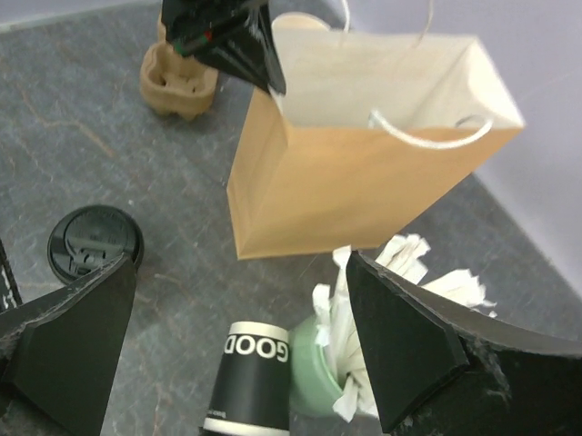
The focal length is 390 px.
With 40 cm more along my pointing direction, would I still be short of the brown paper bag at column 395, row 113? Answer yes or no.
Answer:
no
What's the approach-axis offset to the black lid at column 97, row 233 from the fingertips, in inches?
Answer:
Still 5.9 in.
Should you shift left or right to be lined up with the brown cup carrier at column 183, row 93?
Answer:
Confirmed: left.
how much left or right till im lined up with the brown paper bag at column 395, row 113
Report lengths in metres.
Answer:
It comes to 0.161 m to the right.
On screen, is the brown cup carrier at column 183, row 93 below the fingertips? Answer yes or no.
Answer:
No.
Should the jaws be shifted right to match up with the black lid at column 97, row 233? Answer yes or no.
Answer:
no
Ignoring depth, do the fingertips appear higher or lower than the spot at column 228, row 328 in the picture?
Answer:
The fingertips are higher in the picture.
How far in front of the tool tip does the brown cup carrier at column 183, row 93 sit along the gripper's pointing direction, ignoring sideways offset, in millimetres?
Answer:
Still 389 mm.
